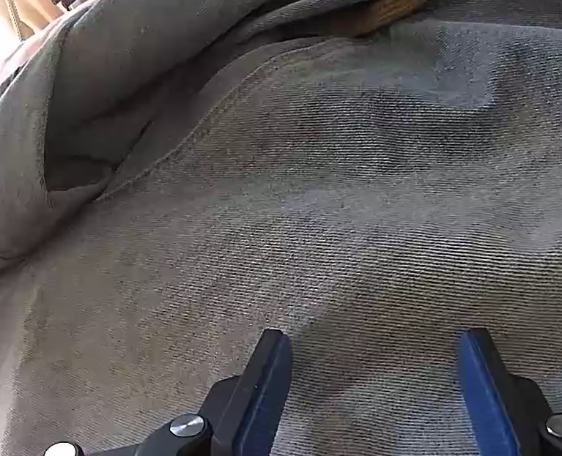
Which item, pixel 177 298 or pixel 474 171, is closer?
pixel 474 171

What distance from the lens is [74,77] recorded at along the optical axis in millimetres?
191

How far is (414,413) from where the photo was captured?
107 mm

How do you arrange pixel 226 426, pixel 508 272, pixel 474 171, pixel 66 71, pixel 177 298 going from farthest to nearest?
pixel 66 71, pixel 177 298, pixel 474 171, pixel 508 272, pixel 226 426

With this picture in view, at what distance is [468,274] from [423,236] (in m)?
0.017

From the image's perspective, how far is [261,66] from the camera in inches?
7.29

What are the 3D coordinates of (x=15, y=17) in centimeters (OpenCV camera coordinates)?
(-76.6, -55.9, 98.2)

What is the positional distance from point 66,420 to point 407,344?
14.2 cm

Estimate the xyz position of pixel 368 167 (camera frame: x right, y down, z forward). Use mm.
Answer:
(29, -20, 147)

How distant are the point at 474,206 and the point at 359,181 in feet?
0.130

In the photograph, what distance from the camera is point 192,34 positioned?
0.196 metres

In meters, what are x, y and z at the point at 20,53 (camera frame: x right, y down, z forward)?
(-0.299, -0.186, 0.411)

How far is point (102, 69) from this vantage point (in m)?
0.193

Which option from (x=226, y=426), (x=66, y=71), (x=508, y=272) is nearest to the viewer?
(x=226, y=426)

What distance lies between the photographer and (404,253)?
12.2 centimetres

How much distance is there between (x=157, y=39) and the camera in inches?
7.59

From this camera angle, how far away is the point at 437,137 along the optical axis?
0.139 m

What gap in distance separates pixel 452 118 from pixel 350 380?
0.090 m

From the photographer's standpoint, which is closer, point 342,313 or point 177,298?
point 342,313

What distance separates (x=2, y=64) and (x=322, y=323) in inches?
19.44

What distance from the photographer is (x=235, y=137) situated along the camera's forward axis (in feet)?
0.580

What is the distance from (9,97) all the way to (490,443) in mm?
235
